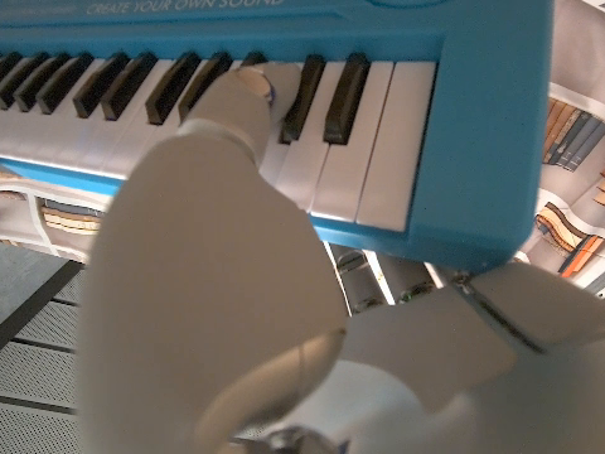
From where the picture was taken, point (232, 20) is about 13.0 centimeters away.
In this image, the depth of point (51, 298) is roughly 147.9 centimeters.
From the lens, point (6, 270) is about 130.3 centimeters away.
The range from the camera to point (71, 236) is 77.0 centimeters.
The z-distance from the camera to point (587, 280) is 59.4 centimeters.
